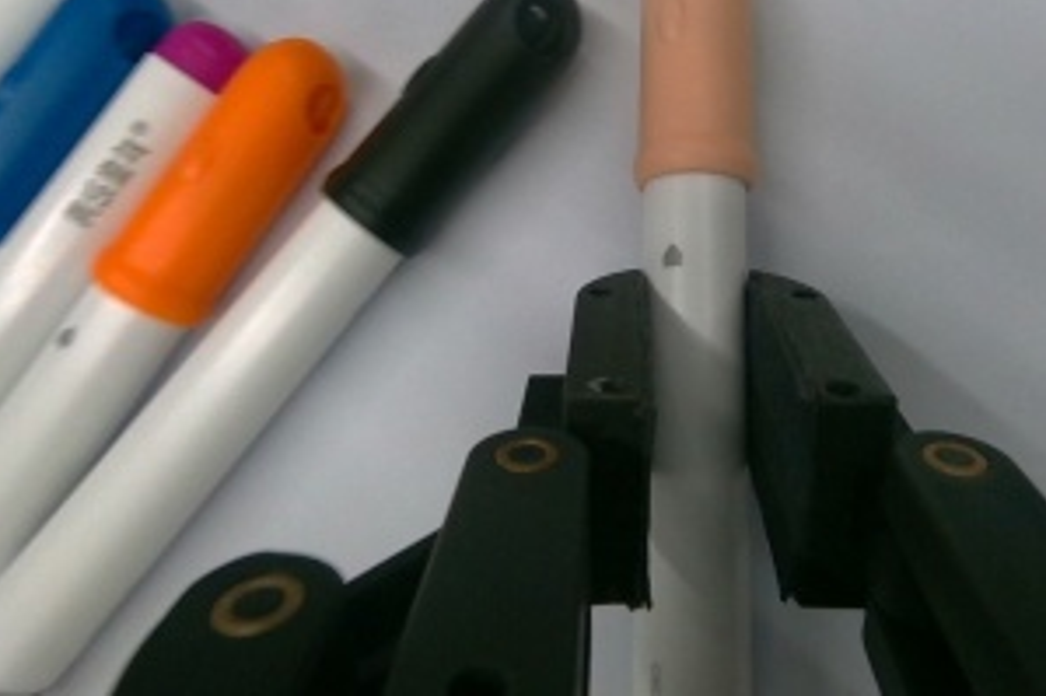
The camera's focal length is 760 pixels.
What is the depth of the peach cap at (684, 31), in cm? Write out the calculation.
Physical size ≈ 1.4 cm
Edges: (641, 31), (750, 31)
Size in the image = 750 - 641 = 109 px
Distance from the camera = focal length × physical size / size in the image = 760 × 1.4 / 109 = 9.8 cm
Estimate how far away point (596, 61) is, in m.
0.125
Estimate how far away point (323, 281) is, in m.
0.110
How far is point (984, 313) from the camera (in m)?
0.114
